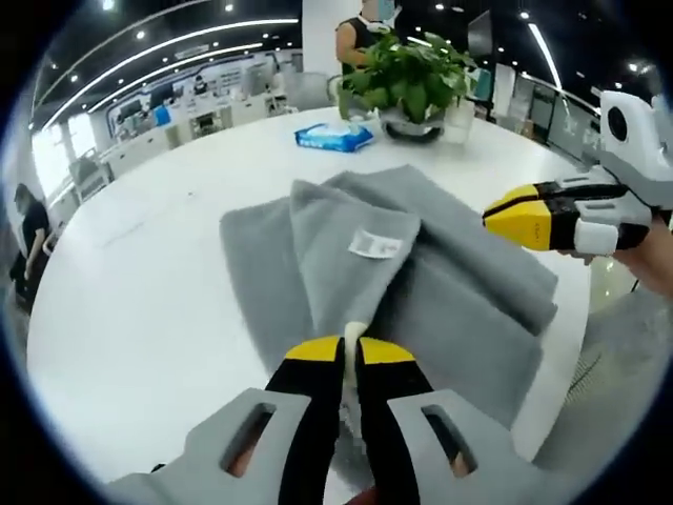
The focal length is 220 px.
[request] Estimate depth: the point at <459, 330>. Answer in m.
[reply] It's 0.157 meters away.
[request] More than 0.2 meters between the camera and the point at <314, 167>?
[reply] yes
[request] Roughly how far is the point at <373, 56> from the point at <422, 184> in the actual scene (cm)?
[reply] Looks like 37.2 centimeters.
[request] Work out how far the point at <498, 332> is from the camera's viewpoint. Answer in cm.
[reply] That's 15.1 centimeters.
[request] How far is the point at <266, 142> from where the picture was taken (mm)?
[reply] 541 millimeters from the camera.
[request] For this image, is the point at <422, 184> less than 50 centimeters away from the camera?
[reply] yes
